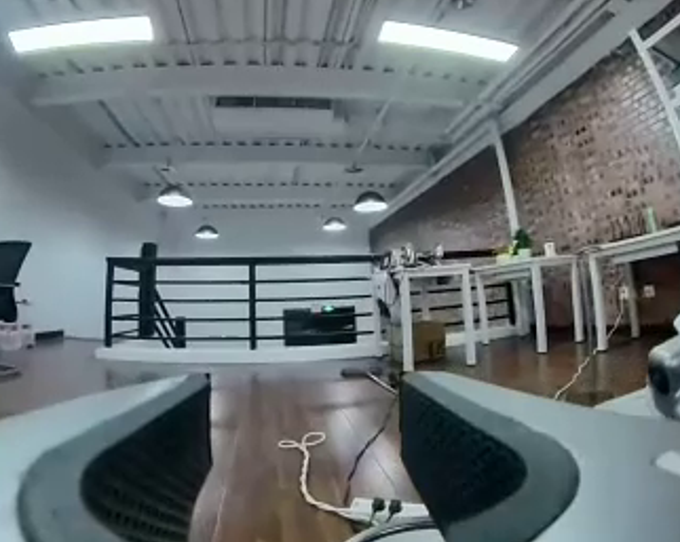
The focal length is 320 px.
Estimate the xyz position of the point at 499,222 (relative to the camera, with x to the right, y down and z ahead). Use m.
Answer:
(1.983, -0.559, 3.738)

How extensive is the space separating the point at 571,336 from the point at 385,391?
80.57 inches

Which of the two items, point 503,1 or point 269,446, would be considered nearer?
point 269,446

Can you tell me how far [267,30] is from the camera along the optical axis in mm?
2302

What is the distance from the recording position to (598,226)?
243.5cm

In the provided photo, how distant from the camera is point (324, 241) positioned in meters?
6.35

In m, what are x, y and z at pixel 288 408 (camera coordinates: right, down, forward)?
(-0.254, 0.710, 1.584)

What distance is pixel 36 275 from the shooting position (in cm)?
275.6

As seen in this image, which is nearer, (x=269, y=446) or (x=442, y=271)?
(x=269, y=446)

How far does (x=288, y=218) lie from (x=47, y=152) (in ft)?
14.10

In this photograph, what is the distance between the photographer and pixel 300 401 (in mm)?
1687

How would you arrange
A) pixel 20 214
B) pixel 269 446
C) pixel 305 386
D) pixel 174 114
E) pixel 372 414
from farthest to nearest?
pixel 174 114
pixel 20 214
pixel 305 386
pixel 372 414
pixel 269 446

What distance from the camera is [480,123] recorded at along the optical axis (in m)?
3.61

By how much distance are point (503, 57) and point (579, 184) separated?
1.38 m

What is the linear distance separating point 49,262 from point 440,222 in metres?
5.59

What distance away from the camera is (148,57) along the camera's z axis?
2.36 meters

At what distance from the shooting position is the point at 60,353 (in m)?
2.37

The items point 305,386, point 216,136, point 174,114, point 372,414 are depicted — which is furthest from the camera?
point 216,136

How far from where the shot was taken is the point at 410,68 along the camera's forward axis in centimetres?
292.7

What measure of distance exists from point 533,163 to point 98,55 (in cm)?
466.7

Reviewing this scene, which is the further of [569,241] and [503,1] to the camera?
[569,241]

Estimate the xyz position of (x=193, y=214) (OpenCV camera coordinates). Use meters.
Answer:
(-2.859, -1.070, 5.721)

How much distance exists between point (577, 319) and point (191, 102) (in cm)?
457.9
